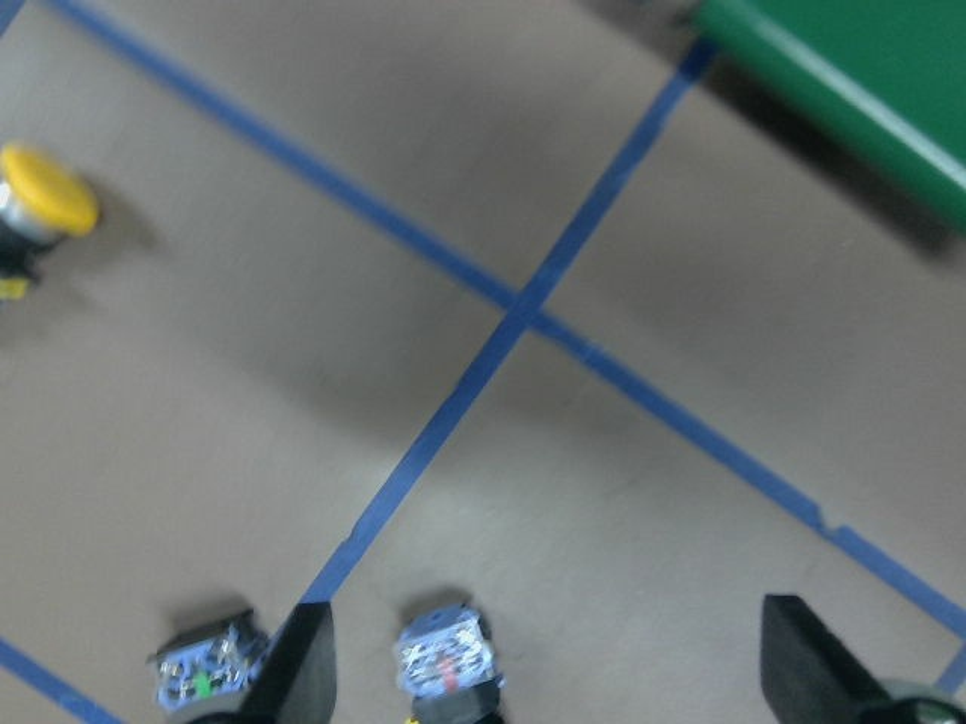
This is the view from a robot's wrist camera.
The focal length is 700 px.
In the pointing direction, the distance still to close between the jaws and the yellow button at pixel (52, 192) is 10.8 cm.
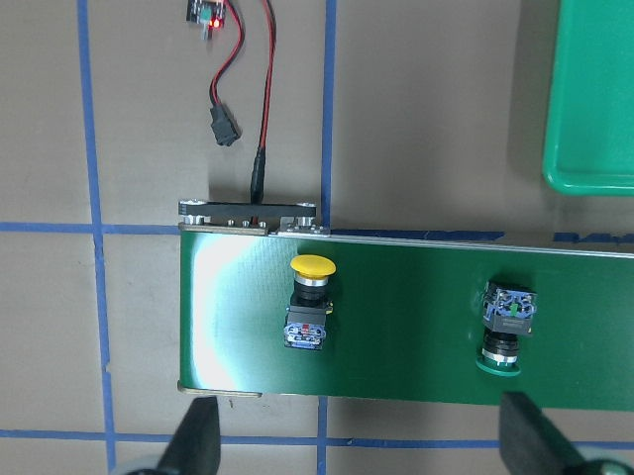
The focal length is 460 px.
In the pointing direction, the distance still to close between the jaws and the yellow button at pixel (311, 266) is 24.6 cm.
